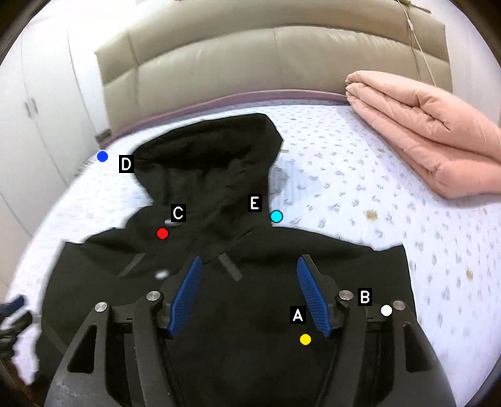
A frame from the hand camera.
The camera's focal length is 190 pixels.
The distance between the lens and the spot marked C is 9.4 inches.
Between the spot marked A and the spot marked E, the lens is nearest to the spot marked A.
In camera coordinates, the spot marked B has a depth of 2.4 inches.
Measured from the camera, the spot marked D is 27.6 inches away.
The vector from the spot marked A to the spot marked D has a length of 39.6 inches.
